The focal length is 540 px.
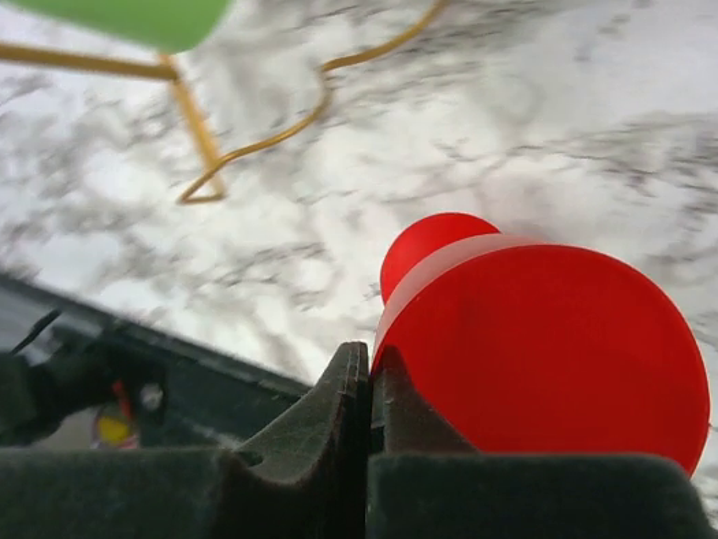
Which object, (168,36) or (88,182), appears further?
(88,182)

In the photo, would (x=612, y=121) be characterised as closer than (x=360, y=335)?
Yes

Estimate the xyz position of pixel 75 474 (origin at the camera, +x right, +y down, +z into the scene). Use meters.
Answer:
(-0.018, 0.013, 0.034)

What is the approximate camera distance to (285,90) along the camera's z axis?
40.0 centimetres

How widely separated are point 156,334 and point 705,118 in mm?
494

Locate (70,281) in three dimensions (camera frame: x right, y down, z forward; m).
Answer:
(-0.323, 0.013, 0.620)

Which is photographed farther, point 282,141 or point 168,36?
point 282,141

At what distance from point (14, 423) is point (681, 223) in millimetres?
545

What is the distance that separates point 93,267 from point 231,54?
296 millimetres

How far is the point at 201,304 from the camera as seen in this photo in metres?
0.50

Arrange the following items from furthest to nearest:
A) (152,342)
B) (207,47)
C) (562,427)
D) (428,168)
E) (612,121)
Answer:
(152,342), (207,47), (428,168), (612,121), (562,427)

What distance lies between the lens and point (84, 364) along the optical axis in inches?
22.43

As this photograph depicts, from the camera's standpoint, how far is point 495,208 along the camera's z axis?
1.063 ft

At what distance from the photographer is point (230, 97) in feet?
1.41

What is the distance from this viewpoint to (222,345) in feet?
1.61

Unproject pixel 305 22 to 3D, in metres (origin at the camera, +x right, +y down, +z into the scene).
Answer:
(-0.036, -0.171, 0.379)

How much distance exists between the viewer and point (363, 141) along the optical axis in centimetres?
37.0

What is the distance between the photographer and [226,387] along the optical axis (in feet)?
1.64

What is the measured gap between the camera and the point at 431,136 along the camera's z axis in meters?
0.34

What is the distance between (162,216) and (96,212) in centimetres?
10.5

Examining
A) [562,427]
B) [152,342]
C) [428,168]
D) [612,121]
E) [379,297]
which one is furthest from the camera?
[152,342]

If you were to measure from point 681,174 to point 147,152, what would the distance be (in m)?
0.43

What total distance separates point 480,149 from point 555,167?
47 mm
